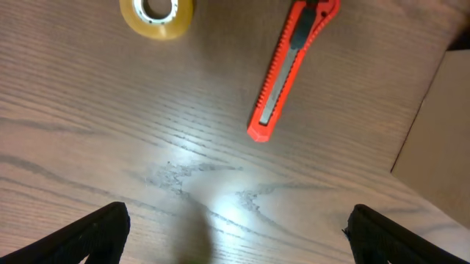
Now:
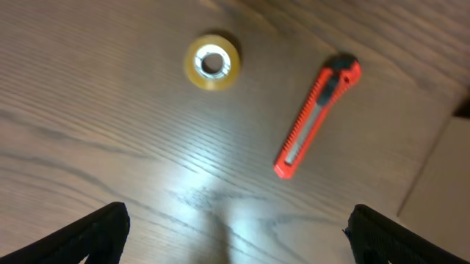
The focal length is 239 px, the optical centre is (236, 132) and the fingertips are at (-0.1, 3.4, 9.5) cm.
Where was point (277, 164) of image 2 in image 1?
[251, 126]
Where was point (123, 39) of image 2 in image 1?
out of view
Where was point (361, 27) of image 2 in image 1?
out of view
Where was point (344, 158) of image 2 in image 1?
[327, 111]
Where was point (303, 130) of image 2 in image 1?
[278, 81]
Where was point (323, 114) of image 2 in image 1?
[299, 59]
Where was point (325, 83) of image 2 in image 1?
[299, 19]
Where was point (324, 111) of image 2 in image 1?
[300, 55]
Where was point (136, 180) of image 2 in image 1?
[86, 161]
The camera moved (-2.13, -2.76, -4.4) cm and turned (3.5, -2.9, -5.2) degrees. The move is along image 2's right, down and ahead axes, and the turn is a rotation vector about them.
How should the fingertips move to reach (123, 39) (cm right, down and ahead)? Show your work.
Match in image 1: out of view, so can't triangulate
Depth ≈ 25.9 cm
Right of the camera ≈ -12.4 cm
Down from the camera ≈ -10.2 cm
Offset = (right, down, depth) - fingertips = (-12.4, -10.2, 25.9) - (-0.1, 3.4, 9.5) = (-12.3, -13.6, 16.4) cm
If I closed now, would that point be between the fingertips? no
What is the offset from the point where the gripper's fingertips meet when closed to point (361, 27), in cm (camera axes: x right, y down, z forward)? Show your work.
Match in image 1: out of view, so can't triangulate
Depth ≈ 24.6 cm
Right of the camera ≈ 13.0 cm
Down from the camera ≈ -11.0 cm
Offset = (right, down, depth) - fingertips = (13.0, -11.0, 24.6) - (-0.1, 3.4, 9.5) = (13.1, -14.4, 15.1) cm
If I closed now, would that point be between the fingertips? no
